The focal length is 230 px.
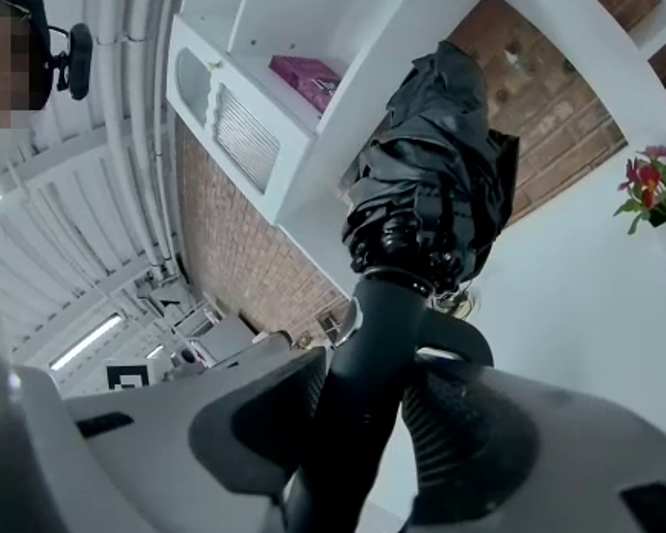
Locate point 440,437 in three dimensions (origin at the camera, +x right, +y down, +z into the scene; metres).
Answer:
(0.040, 0.068, 0.074)

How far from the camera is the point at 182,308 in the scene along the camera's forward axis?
3506 millimetres

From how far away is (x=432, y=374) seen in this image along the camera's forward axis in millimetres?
82

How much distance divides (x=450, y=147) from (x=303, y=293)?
1430mm

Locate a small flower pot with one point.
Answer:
(649, 186)

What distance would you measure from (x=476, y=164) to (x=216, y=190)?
1659 millimetres

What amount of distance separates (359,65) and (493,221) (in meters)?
0.337

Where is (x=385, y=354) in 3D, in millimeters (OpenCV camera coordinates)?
(22, 38, 95)

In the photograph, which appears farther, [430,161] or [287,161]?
[287,161]

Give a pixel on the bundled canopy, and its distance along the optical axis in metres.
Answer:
(429, 189), 0.093 metres

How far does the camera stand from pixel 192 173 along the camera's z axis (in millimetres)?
1553

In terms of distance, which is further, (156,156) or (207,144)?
(156,156)

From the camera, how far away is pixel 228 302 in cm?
282.2

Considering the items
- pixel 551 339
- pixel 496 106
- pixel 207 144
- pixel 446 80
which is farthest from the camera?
pixel 207 144

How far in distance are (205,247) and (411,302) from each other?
2489 mm

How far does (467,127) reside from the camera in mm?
93

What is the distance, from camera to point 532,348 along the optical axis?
290 mm

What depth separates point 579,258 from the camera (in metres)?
0.282

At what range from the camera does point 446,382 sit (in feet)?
0.241
